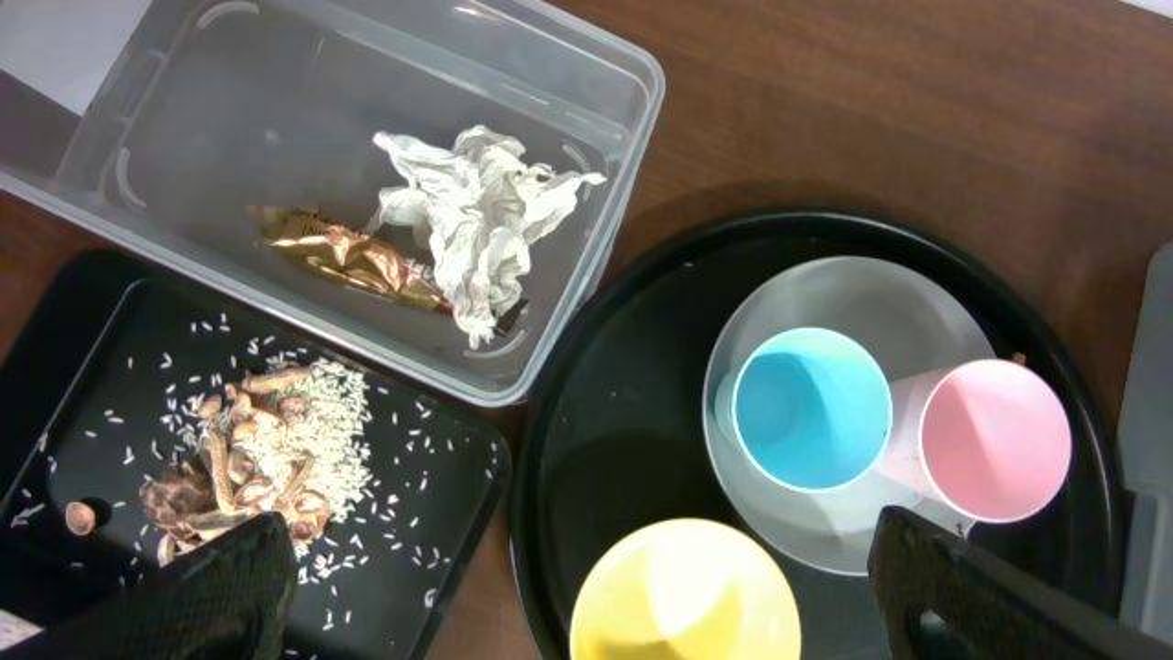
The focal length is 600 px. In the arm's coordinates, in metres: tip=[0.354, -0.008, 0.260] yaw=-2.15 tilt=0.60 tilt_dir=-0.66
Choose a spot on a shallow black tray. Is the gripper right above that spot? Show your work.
Shallow black tray: at (613, 468)
Spot straight below the gripper: (563, 452)
Gap right in the picture ≈ 0.030 m
Gap up in the picture ≈ -0.010 m
Picture right, in the arm's axes = (cos(yaw), sin(yaw)) = (cos(-2.15), sin(-2.15)) = (-0.547, -0.837)
Picture up, in the arm's axes = (-sin(yaw), cos(yaw)) = (0.837, -0.547)
Move = gap right · picture right + gap up · picture up = 0.030 · (-0.547, -0.837) + (-0.010) · (0.837, -0.547) = (-0.025, -0.020) m
Target = tip + move = (0.354, -0.008) + (-0.025, -0.020) = (0.329, -0.028) m
Distance to move = √((-0.025)² + (-0.020)²) = 0.032 m
Lined up (within 0.02 m)? 0.032 ≥ 0.02, so no
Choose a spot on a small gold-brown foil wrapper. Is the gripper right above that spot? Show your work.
Small gold-brown foil wrapper: at (336, 253)
Spot straight below the gripper: (563, 452)
Gap right in the picture ≈ -0.132 m
Gap up in the picture ≈ 0.112 m
Picture right, in the arm's axes = (cos(yaw), sin(yaw)) = (cos(-2.15), sin(-2.15)) = (-0.547, -0.837)
Picture up, in the arm's axes = (-sin(yaw), cos(yaw)) = (0.837, -0.547)
Move = gap right · picture right + gap up · picture up = -0.132 · (-0.547, -0.837) + 0.112 · (0.837, -0.547) = (0.166, 0.049) m
Target = tip + move = (0.354, -0.008) + (0.166, 0.049) = (0.520, 0.041) m
Distance to move = √(0.166² + 0.049²) = 0.173 m
Lined up (within 0.02 m)? 0.173 ≥ 0.02, so no
